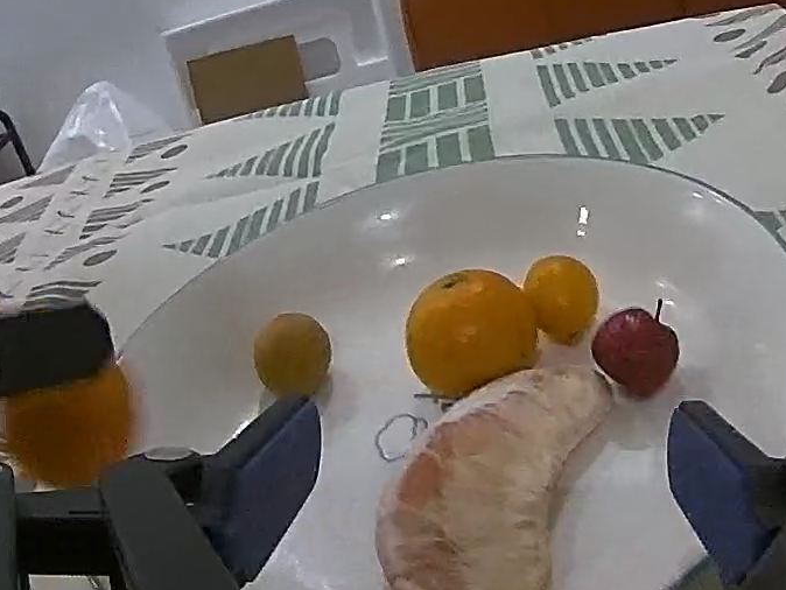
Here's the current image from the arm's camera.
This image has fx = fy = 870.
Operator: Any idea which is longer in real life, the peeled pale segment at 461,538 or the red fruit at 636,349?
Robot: the peeled pale segment
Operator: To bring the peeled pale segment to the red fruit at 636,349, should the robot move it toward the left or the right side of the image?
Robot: right
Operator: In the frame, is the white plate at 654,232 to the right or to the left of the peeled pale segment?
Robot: right
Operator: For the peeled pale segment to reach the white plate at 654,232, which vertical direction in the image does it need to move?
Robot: up
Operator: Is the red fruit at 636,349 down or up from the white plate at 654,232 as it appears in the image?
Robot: down
